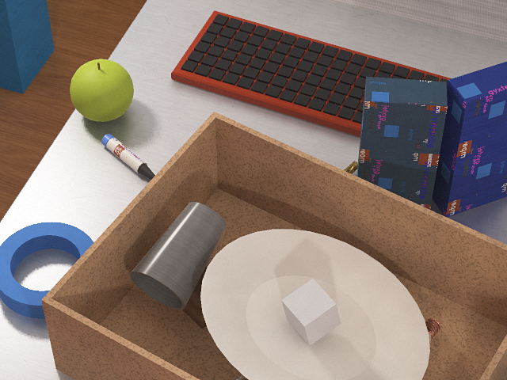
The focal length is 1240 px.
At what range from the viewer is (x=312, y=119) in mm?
1508

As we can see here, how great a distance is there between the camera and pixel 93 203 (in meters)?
1.428

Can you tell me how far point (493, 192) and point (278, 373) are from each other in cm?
38.2

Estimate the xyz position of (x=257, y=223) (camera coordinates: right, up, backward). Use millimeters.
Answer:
(4, -38, -1405)

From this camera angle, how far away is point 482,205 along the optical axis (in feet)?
4.683

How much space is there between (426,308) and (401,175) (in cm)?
14.8

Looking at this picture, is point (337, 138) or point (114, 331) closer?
point (114, 331)

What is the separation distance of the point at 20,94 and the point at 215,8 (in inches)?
46.27

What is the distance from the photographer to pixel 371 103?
128.3 cm

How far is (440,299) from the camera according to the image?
4.383 ft

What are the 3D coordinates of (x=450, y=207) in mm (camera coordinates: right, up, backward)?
(222, -20, -1403)

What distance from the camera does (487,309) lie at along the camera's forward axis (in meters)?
1.310

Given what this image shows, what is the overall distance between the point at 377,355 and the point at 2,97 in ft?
5.487

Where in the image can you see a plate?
(264, 332)

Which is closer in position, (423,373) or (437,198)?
(423,373)

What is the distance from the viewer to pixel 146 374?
1171 mm

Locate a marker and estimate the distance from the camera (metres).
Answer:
[127,156], 1.457 metres

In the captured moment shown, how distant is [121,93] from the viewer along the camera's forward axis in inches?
57.99
